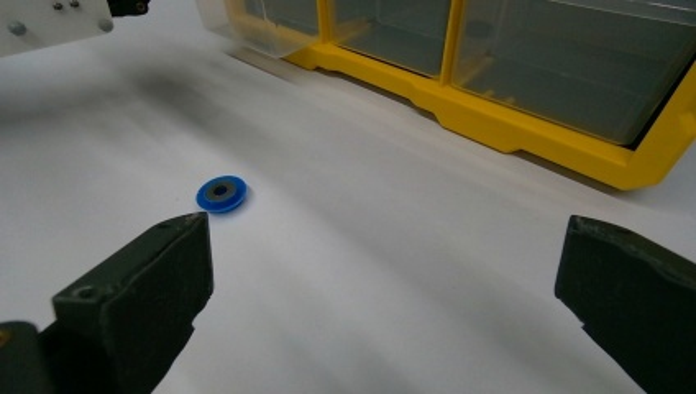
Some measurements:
Could the gripper sweep through the whole right half of the photo and hit the blue disc? no
Would turning the camera left swing it away from or toward the blue disc? toward
If this photo were flipped left to right, which half would the part of the organizer at pixel (557, 77) appear in, left or right? left
Is the pixel column number of the organizer at pixel (557, 77) lower than that of the image's centre column? no
